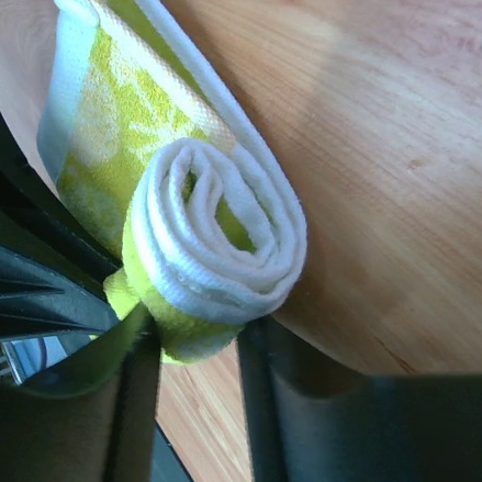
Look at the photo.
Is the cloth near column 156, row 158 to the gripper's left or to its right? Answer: left
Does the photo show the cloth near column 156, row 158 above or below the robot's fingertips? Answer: above
